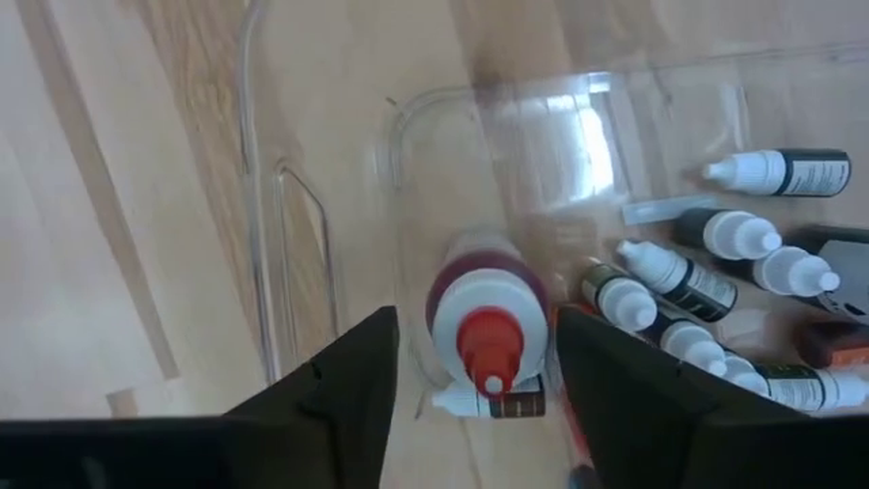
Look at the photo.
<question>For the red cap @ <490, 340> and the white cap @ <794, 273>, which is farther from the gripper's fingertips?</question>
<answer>the white cap</answer>
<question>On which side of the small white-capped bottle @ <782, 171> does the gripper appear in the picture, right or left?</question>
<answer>left</answer>
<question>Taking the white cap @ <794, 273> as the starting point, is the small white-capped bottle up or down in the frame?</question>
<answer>up</answer>
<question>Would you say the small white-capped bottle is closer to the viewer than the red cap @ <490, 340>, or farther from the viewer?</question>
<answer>farther</answer>
